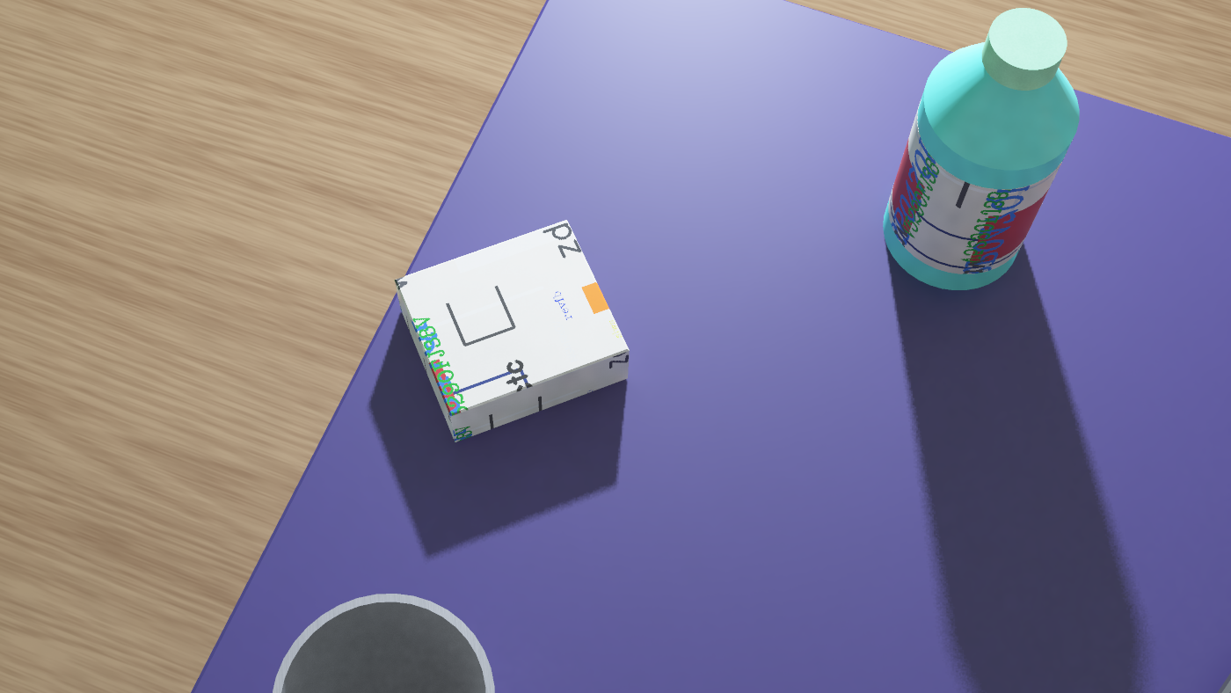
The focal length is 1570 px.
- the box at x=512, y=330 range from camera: 26.4 in
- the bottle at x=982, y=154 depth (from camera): 24.7 in
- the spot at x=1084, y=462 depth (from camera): 26.7 in
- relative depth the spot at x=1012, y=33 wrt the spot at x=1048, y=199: -5.3 in
